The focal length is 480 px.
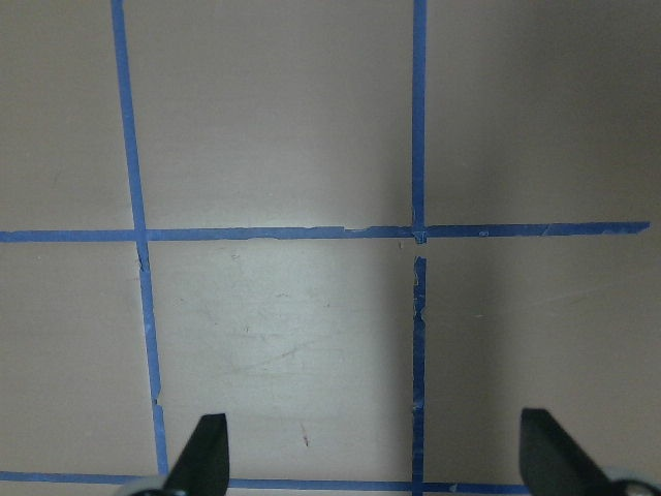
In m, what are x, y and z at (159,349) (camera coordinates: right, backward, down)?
(-0.158, -0.437, 0.091)

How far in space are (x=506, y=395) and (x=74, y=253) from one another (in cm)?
40.3

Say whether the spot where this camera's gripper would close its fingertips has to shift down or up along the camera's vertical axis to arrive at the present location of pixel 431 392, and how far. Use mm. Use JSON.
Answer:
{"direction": "down", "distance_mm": 70}

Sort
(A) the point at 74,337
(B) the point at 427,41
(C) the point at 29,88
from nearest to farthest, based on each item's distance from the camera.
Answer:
(B) the point at 427,41 → (C) the point at 29,88 → (A) the point at 74,337

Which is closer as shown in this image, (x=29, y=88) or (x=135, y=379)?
(x=29, y=88)

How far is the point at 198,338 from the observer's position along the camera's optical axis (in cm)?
43.2

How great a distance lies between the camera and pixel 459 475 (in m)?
0.44

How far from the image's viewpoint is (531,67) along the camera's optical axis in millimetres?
373

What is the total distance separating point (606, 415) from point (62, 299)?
49.8 centimetres

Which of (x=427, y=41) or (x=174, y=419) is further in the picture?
(x=174, y=419)

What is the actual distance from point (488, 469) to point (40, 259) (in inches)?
17.61

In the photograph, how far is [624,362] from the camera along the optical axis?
41.3cm

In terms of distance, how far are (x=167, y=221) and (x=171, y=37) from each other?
0.15m

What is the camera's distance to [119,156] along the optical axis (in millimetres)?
406

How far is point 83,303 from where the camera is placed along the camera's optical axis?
432 millimetres

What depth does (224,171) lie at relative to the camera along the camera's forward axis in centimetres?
40.3

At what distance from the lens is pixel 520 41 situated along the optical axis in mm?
370

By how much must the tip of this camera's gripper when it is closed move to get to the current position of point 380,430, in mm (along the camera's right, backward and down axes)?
(31, -278, 108)

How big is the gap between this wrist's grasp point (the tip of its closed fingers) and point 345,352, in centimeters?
26.9

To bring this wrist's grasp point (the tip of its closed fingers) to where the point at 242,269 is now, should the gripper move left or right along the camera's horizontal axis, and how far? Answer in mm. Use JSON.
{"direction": "left", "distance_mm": 92}

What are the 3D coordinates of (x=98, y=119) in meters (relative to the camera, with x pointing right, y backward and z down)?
(-0.197, -0.401, -0.110)

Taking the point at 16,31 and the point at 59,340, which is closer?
the point at 16,31

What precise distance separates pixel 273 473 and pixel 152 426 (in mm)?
123

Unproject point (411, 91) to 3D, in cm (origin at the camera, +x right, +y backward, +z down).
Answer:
(6.2, -38.2, -12.6)

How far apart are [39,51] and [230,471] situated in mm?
407

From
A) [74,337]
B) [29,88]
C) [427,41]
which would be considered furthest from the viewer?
[74,337]

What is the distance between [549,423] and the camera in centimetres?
13.2
